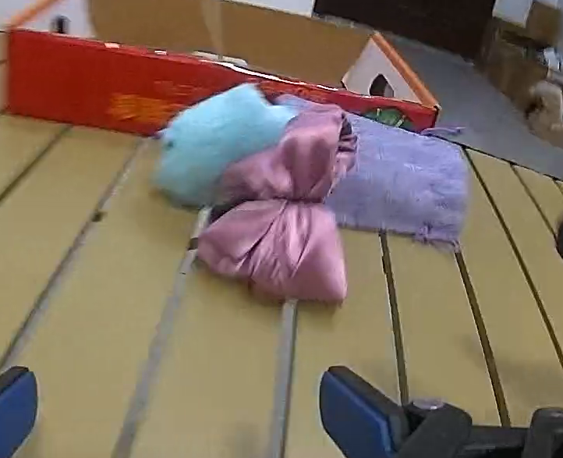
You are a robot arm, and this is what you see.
> At which pixel can you see a purple towel, and how far away, in inches?
(401, 179), 15.3 inches
> depth from camera for the surface at (365, 237)
Report lengths in inches. Just the number.
15.2
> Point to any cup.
Cup not found
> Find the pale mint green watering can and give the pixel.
Not in the image
> Estimate the distance between the camera and the open red cardboard box at pixel (217, 65). Report lengths in inches. Just the number.
15.7
> Is a light blue cloth visible?
Yep
